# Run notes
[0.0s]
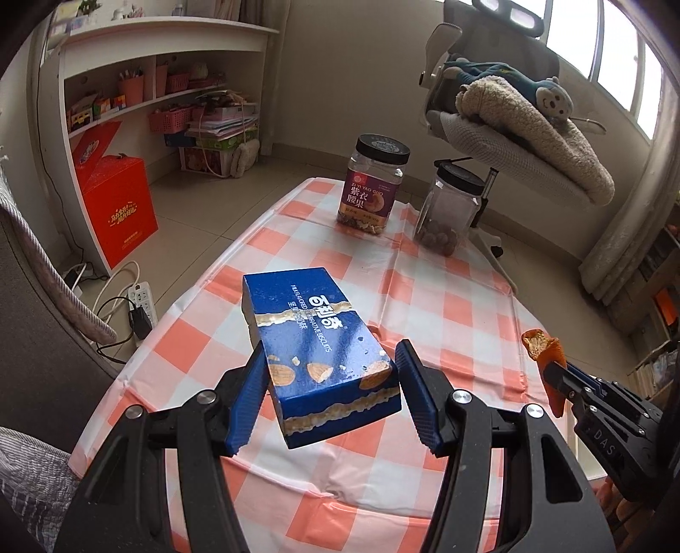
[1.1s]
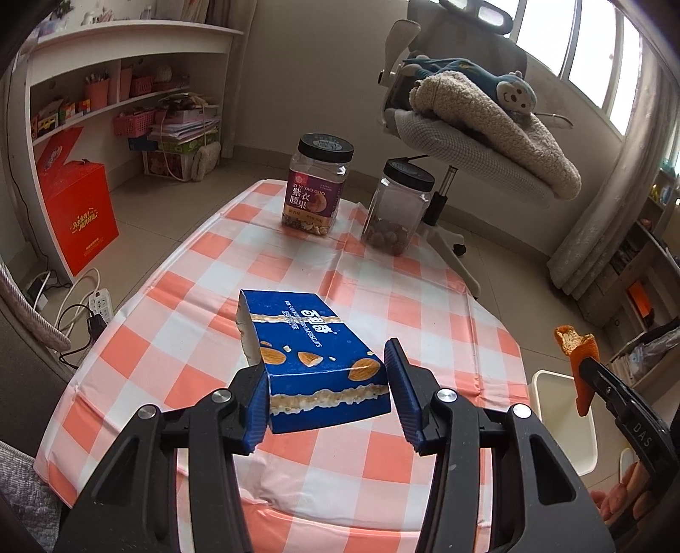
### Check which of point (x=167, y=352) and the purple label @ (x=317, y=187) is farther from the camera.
Farther: the purple label @ (x=317, y=187)

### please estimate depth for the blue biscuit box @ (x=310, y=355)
About 4.5 inches.

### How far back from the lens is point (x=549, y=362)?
Looks like 29.6 inches.

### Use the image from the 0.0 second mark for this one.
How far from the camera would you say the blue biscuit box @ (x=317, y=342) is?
Close to 4.6 inches.

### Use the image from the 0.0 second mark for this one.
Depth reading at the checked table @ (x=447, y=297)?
About 15.9 inches from the camera.

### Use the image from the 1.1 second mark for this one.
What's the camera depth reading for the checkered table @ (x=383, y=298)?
It's about 16.0 inches away.

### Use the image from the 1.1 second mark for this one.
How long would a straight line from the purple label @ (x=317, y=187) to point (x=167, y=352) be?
Approximately 13.2 inches.

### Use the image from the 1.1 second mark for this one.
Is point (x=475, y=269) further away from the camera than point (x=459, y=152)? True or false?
true

